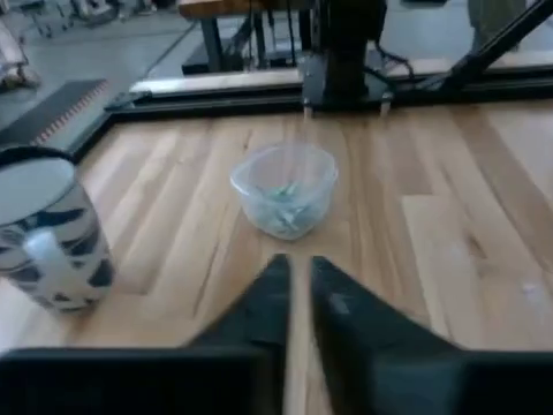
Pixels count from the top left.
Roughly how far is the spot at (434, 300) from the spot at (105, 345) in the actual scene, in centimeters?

About 25.1 centimeters apart.

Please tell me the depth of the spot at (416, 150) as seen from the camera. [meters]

Close to 0.441 meters.

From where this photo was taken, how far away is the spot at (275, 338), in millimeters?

Its depth is about 61 millimeters.

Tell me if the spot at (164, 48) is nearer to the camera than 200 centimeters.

nope

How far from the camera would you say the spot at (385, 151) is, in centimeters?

About 44.6 centimeters from the camera.

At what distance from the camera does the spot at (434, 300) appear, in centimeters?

That's 28.0 centimeters.

